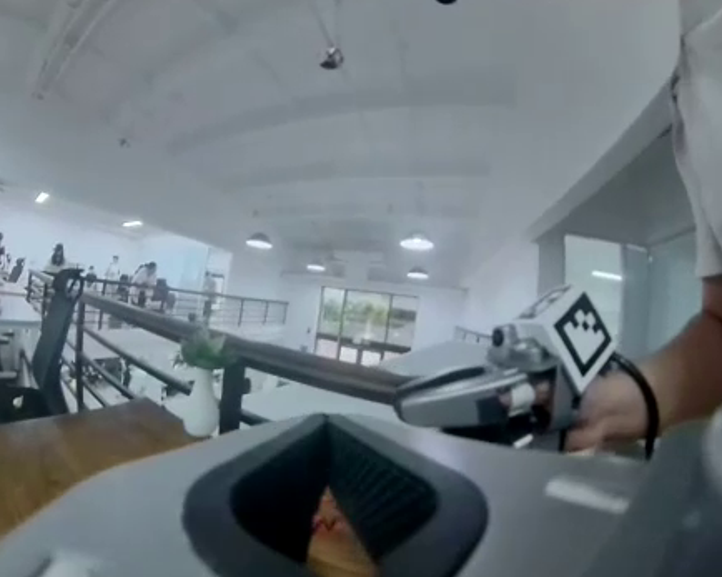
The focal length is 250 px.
| the spot at [315, 110] distance from viewpoint (metres) | 2.76 |
| the spot at [168, 172] compared to the spot at [208, 346], nearer | spot at [208, 346] |
| spatial distance the spot at [333, 293] to the spot at [290, 364] (metres) | 4.67 |
| the spot at [371, 276]–the spot at [208, 346] distance (metres) | 4.79 |
| the spot at [396, 93] vs the spot at [290, 364] nearer camera | spot at [290, 364] |
| the spot at [315, 110] ↔ the spot at [396, 93] distance (metres) | 1.02 |
| distance from camera to the spot at [371, 276] (metres) | 5.28 |
| the spot at [333, 293] depth from viewpoint (metres) | 5.24 |
